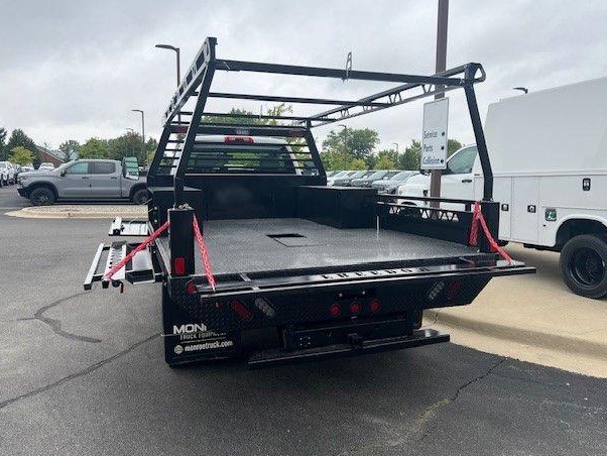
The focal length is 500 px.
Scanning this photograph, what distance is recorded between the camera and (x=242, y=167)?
21.7 feet

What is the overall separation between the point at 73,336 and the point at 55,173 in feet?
52.2

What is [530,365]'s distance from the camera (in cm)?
423

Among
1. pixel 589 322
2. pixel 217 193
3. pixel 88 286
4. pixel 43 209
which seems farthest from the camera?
pixel 43 209

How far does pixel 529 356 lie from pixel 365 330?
191cm

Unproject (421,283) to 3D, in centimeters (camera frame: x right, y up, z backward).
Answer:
(76, -36, -322)

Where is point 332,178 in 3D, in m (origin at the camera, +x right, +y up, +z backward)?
(2.19, 3.80, -38.00)

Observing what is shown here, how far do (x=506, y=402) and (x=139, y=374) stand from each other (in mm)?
2760

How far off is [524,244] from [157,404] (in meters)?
5.51

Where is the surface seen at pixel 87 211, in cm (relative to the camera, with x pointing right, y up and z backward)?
(-691, 53, -1610)

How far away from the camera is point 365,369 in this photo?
13.5 ft

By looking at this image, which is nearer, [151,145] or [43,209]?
[43,209]

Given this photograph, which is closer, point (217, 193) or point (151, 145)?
point (217, 193)

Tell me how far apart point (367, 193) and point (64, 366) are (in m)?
3.24

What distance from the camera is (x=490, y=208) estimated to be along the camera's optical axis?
149 inches

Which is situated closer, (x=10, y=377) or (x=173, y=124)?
(x=10, y=377)

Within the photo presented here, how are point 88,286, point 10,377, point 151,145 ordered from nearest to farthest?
1. point 88,286
2. point 10,377
3. point 151,145

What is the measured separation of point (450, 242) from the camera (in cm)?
425

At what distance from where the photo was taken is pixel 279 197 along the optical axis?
21.0 feet

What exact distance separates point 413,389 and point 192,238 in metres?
2.04

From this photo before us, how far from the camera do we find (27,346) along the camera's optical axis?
4.56m

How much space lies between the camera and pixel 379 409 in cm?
344

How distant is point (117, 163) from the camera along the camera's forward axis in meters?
19.0
